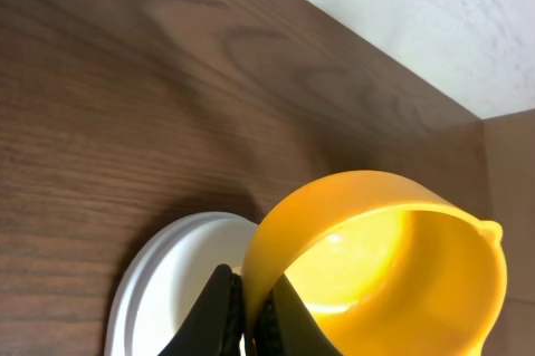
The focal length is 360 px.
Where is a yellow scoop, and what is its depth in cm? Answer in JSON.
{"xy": [390, 259], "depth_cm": 11.0}
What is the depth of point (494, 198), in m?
0.843
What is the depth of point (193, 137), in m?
0.298
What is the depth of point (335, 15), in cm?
46.9
